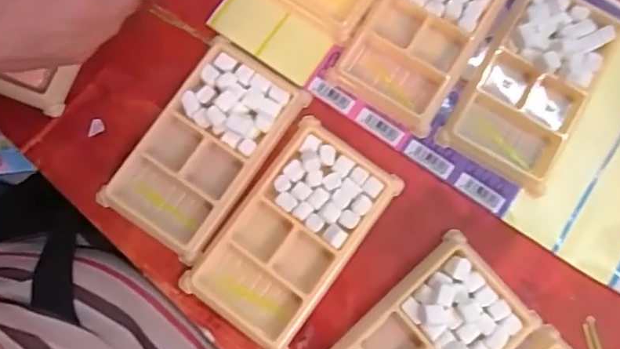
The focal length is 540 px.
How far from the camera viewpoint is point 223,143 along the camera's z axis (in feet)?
1.201

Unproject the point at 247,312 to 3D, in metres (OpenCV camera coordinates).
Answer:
(-0.040, 0.088, 0.354)

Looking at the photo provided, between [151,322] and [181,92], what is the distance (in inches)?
5.99

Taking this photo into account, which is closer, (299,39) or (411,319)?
(411,319)

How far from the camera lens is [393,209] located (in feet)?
1.185

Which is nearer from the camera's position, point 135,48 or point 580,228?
point 580,228

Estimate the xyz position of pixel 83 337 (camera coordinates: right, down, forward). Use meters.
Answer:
(-0.127, 0.091, 0.318)

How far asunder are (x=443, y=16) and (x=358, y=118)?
94mm

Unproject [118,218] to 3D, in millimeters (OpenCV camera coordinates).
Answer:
(-128, 29, 374)

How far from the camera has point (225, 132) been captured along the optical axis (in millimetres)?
364

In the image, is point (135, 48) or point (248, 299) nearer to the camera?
point (248, 299)

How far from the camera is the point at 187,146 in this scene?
1.228ft

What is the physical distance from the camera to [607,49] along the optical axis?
0.355 m

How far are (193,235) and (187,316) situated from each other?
0.174ft

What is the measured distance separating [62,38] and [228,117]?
0.348ft

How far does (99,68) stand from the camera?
390mm

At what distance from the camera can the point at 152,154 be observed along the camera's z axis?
0.373 m

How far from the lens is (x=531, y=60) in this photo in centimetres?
35.4

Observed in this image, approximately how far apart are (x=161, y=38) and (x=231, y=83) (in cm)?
6.8

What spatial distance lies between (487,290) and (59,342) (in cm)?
25.1

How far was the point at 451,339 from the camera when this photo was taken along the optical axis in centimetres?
33.8
